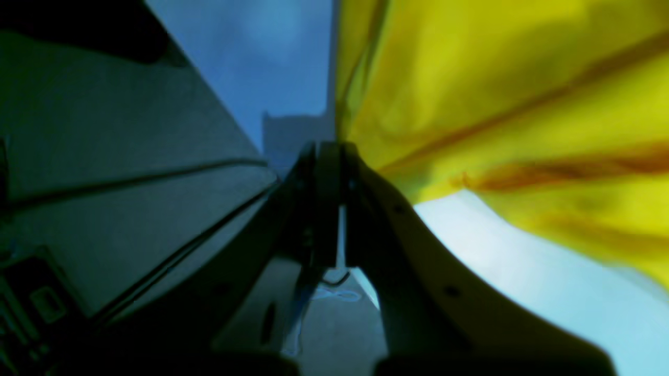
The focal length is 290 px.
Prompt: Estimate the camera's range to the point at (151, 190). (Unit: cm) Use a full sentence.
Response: Looking through the camera, the point at (151, 190) is about 102.6 cm away.

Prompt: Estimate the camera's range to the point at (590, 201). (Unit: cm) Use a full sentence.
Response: Looking through the camera, the point at (590, 201) is about 12.3 cm away.

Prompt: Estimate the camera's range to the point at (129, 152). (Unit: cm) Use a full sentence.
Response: Looking through the camera, the point at (129, 152) is about 100.5 cm away.

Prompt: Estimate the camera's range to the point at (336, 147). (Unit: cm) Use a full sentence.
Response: Looking through the camera, the point at (336, 147) is about 10.5 cm away.

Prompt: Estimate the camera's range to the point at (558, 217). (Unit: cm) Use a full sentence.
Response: Looking through the camera, the point at (558, 217) is about 12.8 cm away.

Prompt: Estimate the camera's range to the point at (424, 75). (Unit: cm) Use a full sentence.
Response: Looking through the camera, the point at (424, 75) is about 12.5 cm away.

